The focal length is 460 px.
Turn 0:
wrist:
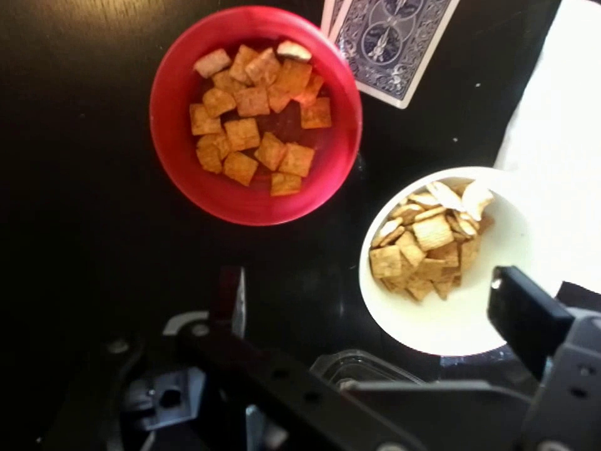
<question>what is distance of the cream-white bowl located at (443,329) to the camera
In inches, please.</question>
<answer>11.4</answer>
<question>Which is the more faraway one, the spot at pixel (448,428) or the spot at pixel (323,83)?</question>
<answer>spot at pixel (323,83)</answer>
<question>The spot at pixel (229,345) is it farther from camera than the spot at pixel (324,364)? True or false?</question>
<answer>false</answer>
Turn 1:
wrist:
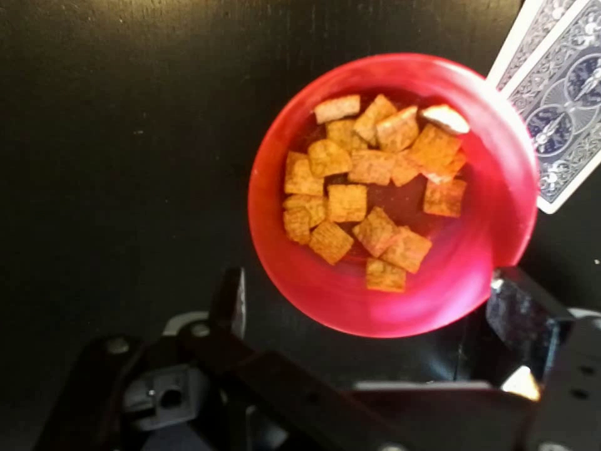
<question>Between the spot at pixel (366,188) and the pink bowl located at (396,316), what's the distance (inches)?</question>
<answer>2.5</answer>
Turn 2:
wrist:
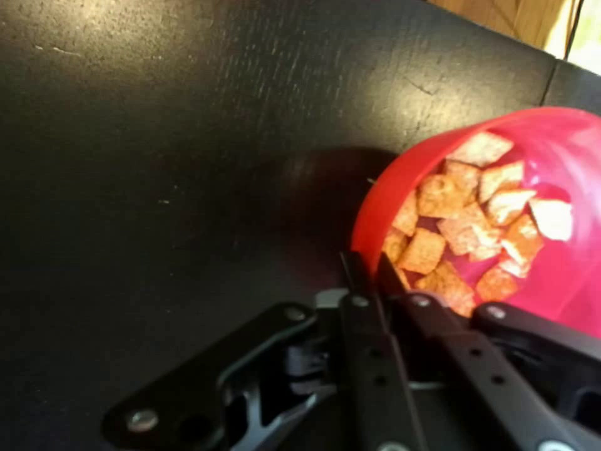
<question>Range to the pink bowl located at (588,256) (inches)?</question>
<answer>7.7</answer>
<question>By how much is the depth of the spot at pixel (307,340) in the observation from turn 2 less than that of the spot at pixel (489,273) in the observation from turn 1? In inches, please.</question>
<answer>3.5</answer>
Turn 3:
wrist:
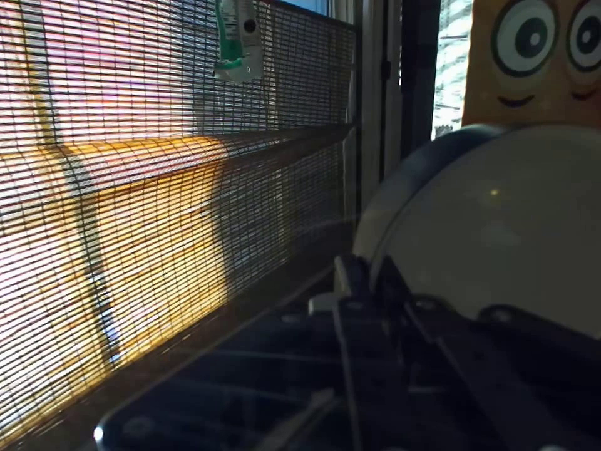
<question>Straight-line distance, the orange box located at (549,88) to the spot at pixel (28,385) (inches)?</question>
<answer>52.3</answer>
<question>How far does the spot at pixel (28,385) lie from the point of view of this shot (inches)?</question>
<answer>46.6</answer>
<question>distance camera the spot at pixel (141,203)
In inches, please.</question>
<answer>54.4</answer>
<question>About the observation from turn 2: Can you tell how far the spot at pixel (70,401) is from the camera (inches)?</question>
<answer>9.0</answer>
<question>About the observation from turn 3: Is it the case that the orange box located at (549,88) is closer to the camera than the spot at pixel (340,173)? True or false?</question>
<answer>true</answer>
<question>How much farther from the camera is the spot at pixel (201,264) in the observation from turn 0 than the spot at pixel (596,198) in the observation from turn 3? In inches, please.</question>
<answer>6.0</answer>
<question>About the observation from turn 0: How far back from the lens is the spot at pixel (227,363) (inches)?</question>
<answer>3.8</answer>
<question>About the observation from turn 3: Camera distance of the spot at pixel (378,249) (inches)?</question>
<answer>6.1</answer>
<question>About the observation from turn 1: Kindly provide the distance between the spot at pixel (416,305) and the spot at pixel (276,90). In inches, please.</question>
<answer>4.9</answer>
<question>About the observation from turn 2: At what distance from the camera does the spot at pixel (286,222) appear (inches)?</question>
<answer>9.3</answer>
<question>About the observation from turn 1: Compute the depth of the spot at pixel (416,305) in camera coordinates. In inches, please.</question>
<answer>8.7</answer>
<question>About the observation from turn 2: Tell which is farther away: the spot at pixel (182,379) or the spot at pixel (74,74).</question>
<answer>spot at pixel (74,74)</answer>
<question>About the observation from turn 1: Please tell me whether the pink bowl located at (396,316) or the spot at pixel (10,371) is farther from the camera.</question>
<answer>spot at pixel (10,371)</answer>
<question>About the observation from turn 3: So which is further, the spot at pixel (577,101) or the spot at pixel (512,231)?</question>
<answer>spot at pixel (577,101)</answer>
